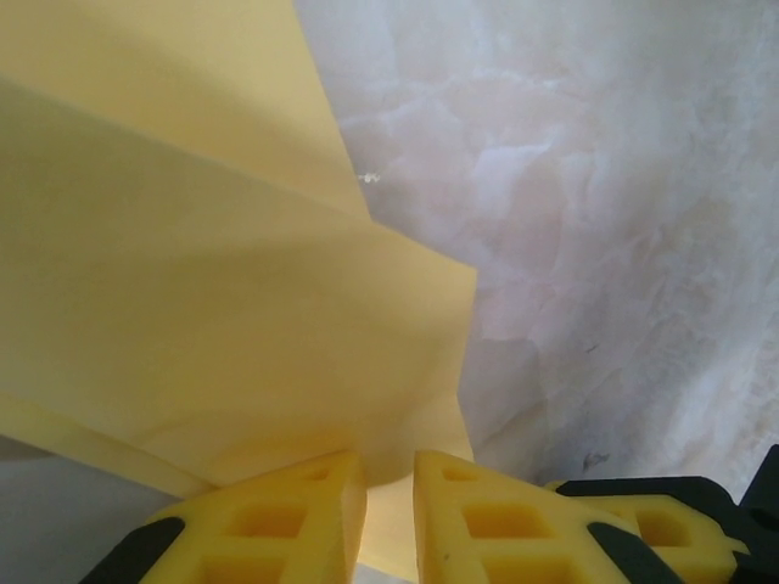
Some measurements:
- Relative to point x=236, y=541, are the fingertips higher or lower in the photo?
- Higher
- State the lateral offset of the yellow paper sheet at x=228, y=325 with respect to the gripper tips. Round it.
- Left 1 in
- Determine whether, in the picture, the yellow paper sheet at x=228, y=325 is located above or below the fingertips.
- Above
